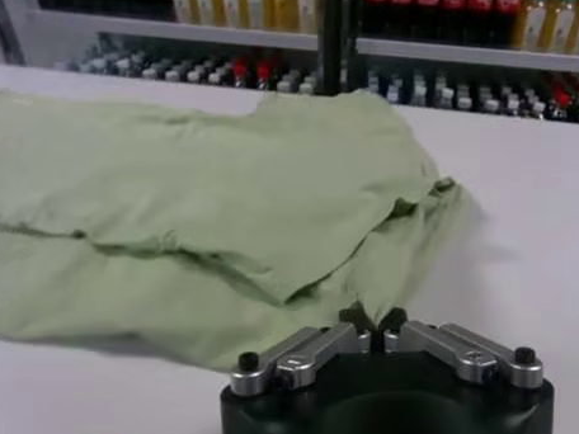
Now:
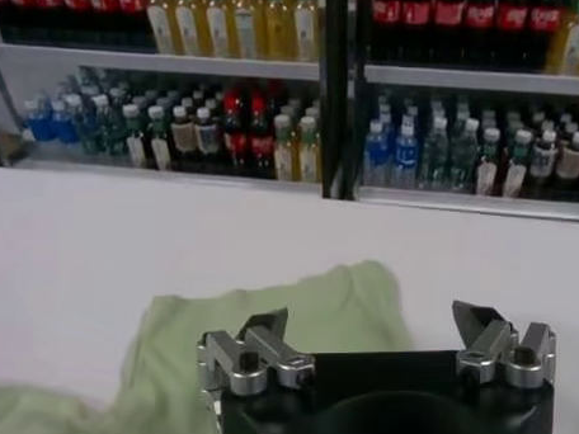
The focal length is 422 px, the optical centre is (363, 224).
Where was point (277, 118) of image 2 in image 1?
[279, 84]
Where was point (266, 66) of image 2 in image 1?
[271, 36]
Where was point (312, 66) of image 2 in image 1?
[312, 38]
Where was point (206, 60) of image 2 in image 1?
[219, 29]
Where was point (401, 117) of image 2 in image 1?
[388, 86]
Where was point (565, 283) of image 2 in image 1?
[479, 141]
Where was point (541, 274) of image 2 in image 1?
[465, 137]
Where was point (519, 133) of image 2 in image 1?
[488, 102]
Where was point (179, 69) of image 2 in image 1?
[195, 37]
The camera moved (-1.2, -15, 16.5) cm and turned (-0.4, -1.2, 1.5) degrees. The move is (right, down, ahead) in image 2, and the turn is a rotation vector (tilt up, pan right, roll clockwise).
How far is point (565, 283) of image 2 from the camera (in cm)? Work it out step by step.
Match in image 1: (479, 141)
Lens distortion: small
With the camera's turn undone = (479, 141) rotated by (0.4, 1.2, -1.5) degrees = (486, 134)
Parallax in y = 134 − 283 = -149 px
Pixels from centre = 134 − 224 = -90 px
Depth = (focal length × move down − pixels from centre × move ahead) / parallax = (422 × (-15) − (-90) × 16.5) / (-149) = (-6330 − (-1485)) / (-149) = -4845 / (-149) = 32.5 cm
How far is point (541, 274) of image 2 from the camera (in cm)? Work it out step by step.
Match in image 1: (465, 137)
Lens distortion: small
With the camera's turn undone = (465, 137) rotated by (0.4, 1.2, -1.5) degrees = (472, 131)
Parallax in y = 131 − 274 = -143 px
Pixels from centre = 131 − 224 = -93 px
Depth = (focal length × move down − pixels from centre × move ahead) / parallax = (422 × (-15) − (-93) × 16.5) / (-143) = (-6330 − (-1534.5)) / (-143) = -4795.5 / (-143) = 33.5 cm
